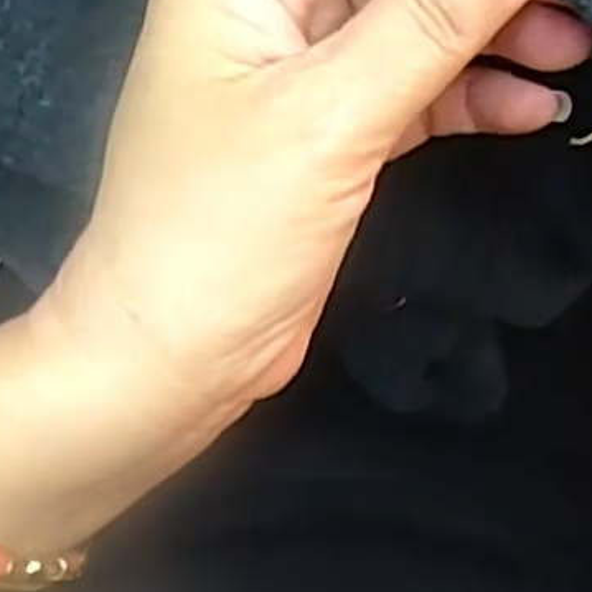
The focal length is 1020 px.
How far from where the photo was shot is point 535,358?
37.3cm

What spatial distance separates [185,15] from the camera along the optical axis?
19.3 cm

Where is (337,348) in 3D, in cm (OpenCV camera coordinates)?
(1.4, 1.8, 34.0)

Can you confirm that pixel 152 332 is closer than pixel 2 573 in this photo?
Yes

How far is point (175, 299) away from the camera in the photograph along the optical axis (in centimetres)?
18.9

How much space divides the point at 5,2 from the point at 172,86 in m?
0.080

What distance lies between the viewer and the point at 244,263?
18.7cm

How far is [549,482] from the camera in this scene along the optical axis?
0.361 meters

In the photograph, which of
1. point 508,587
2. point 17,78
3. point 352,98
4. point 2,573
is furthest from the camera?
point 508,587

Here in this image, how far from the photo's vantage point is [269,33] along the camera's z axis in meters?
0.195

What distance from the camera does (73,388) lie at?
197mm

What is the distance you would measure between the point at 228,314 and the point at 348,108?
1.71 inches

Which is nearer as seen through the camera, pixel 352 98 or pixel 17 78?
pixel 352 98

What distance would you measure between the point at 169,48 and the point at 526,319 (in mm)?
200

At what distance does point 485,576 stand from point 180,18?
17.8 cm

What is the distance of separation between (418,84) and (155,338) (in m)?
0.066

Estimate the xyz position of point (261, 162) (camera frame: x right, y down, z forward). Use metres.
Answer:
(-0.006, -0.024, 0.183)

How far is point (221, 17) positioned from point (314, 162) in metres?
0.033

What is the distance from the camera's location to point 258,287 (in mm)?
189

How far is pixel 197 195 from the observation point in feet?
0.609

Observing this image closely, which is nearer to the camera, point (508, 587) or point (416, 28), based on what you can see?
point (416, 28)

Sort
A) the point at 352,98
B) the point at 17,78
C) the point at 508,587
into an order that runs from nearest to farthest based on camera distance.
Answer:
1. the point at 352,98
2. the point at 17,78
3. the point at 508,587

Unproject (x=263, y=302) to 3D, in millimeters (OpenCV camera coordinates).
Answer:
(-6, 1, 191)
